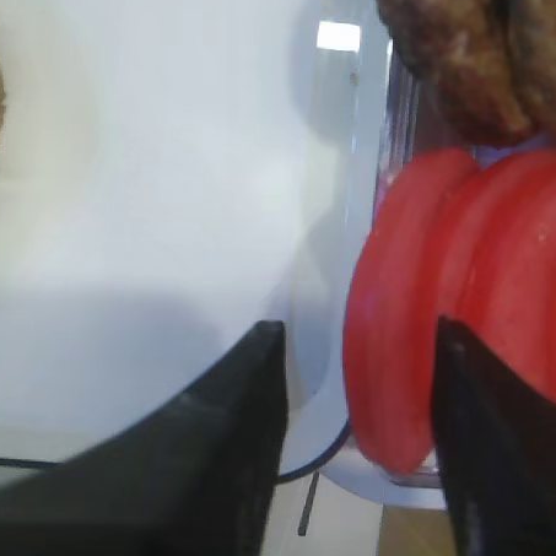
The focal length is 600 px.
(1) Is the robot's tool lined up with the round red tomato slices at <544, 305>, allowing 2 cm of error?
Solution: no
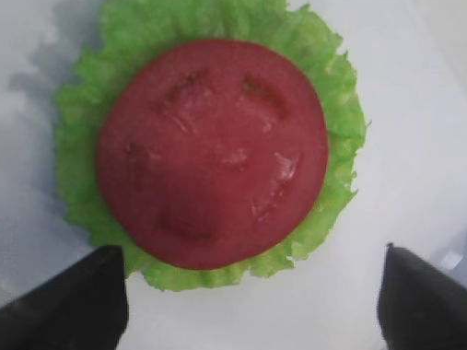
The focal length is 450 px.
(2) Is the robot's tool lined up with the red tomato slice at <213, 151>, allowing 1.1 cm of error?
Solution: no
